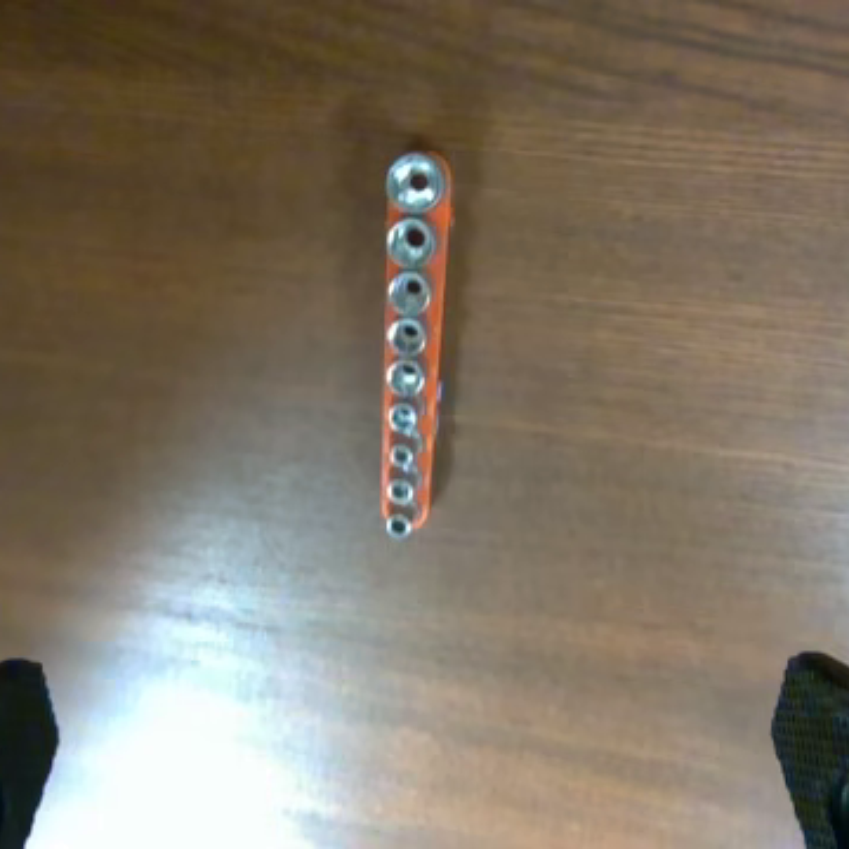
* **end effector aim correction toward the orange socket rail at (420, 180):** 0.1 centimetres right, then 3.9 centimetres up
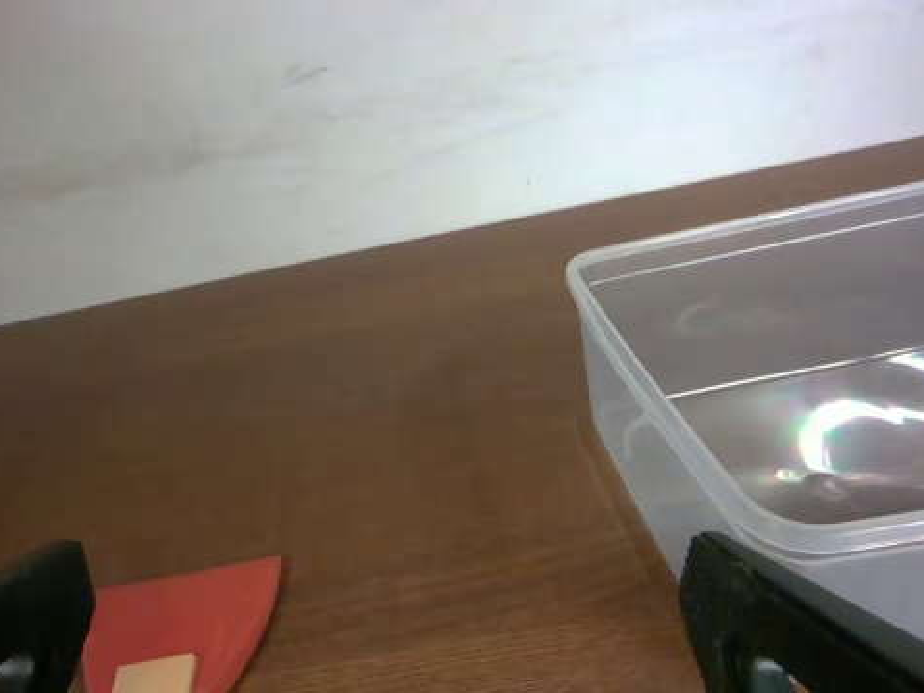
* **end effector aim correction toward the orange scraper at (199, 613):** 8.8 centimetres left, then 16.2 centimetres down
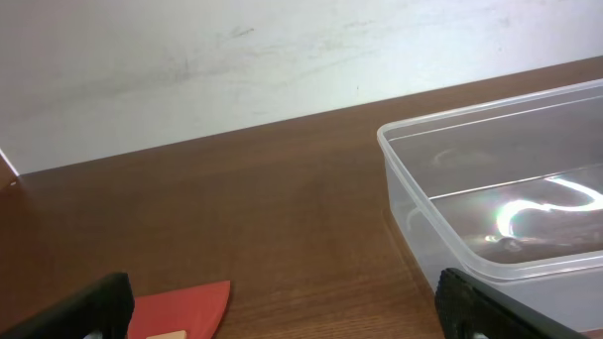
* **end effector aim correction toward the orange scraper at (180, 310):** 9.4 centimetres left, then 16.3 centimetres down
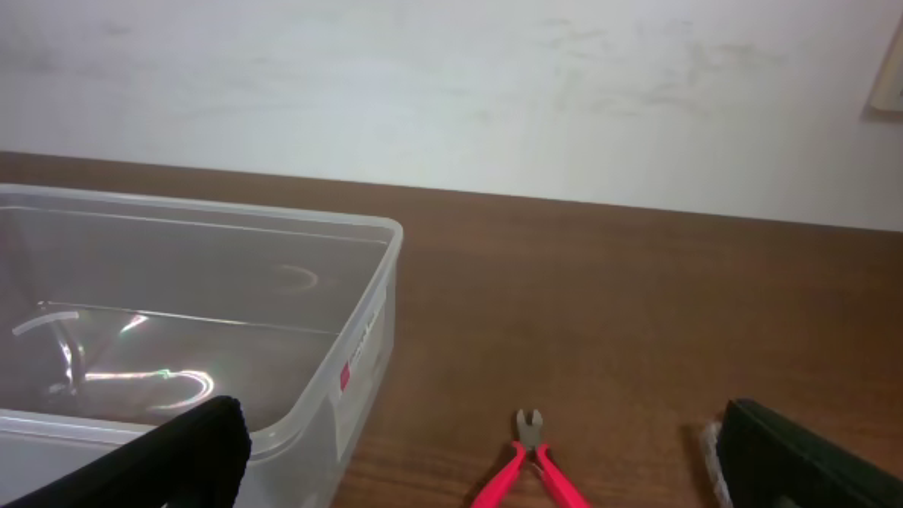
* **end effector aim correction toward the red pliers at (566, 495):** 4.3 centimetres right, then 15.6 centimetres down
